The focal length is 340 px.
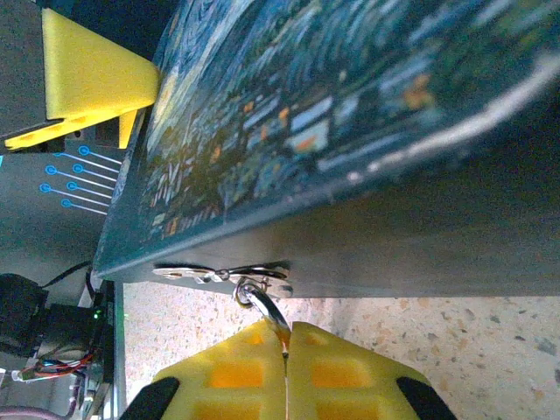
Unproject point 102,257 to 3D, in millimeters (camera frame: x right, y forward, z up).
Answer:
(-67, 128, -17)

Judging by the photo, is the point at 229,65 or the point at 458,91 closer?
the point at 458,91

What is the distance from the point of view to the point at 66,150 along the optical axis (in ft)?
2.010

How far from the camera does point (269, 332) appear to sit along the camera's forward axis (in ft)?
0.275

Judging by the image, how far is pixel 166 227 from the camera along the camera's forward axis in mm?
69

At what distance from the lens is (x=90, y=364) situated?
0.409m

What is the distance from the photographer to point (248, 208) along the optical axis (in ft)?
0.140

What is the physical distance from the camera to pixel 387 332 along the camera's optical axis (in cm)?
10.6

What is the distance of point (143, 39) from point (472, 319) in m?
0.671

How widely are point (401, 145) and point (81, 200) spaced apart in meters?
0.745

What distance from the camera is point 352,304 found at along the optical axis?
12.1cm

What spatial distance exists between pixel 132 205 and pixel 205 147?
57 mm

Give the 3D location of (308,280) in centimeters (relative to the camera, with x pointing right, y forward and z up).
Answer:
(0.7, 8.5, -1.7)

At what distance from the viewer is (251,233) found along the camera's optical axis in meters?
0.046

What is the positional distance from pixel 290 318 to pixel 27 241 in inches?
27.39

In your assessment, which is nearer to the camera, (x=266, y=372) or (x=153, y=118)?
(x=266, y=372)

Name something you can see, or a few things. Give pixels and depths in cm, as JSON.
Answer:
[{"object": "padlock", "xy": [269, 310], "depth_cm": 8.5}]

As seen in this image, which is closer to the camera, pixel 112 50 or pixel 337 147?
pixel 337 147
